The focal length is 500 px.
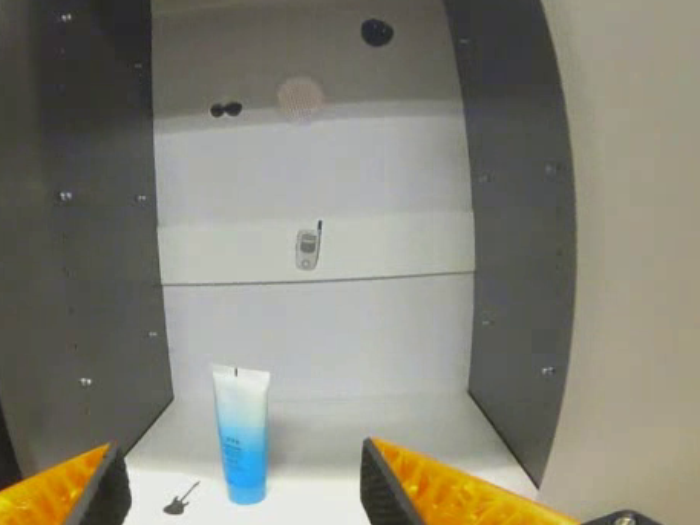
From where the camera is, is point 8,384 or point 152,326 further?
point 152,326

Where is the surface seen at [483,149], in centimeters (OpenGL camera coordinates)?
(13.9, 12.8, -48.7)

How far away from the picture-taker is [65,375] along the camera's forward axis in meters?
0.31

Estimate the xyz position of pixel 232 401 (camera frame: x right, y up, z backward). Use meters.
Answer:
(-0.078, -0.111, -0.328)

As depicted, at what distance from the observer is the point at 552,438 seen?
335 mm

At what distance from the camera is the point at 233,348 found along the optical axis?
0.56m

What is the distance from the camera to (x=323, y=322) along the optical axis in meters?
0.56

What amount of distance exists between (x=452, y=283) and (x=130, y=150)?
381mm

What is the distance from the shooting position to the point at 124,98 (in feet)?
1.45

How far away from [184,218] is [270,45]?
0.25 metres

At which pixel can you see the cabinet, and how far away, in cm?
(69, 173), 33.3 cm

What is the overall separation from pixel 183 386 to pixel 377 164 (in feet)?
1.22

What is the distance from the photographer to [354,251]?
0.55 m

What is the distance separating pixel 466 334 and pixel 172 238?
358 mm

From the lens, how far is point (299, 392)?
1.849ft

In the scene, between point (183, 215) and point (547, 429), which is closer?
point (547, 429)

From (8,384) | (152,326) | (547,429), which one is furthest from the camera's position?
(152,326)

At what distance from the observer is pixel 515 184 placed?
41.5cm
